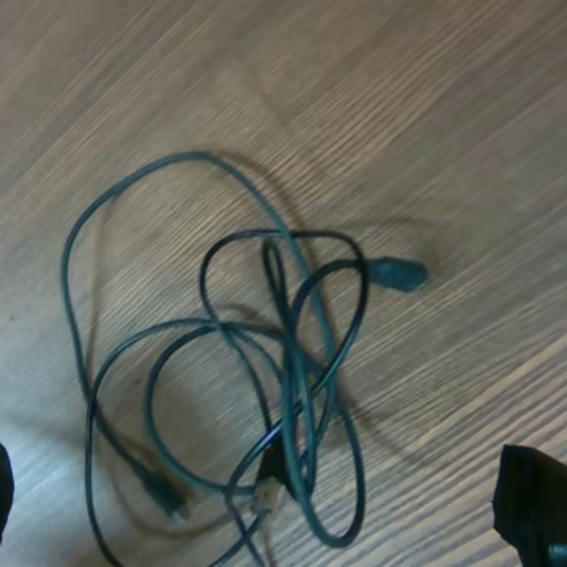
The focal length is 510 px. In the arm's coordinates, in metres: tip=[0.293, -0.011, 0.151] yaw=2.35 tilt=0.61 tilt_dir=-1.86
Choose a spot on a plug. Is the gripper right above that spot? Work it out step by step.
Plug: at (400, 274)
Going straight down, the gripper lands at: (370, 386)
Offset right in the image ≈ 0.016 m
Offset up in the image ≈ 0.053 m
Image right, in the arm's axes = (cos(yaw), sin(yaw)) = (cos(2.35), sin(2.35)) = (-0.703, 0.711)
Image up, in the arm's axes = (-sin(yaw), cos(yaw)) = (-0.711, -0.703)
Move = offset right * image right + offset up * image up = 0.016 * (-0.703, 0.711) + 0.053 * (-0.711, -0.703) = (-0.049, -0.026) m
Goal = tip + move = (0.293, -0.011) + (-0.049, -0.026) = (0.244, -0.037) m
Length of the move = sqrt((-0.049)^2 + (-0.026)^2) = 0.055 m
Lined up (within 0.02 m)? 0.055 >= 0.02, so no
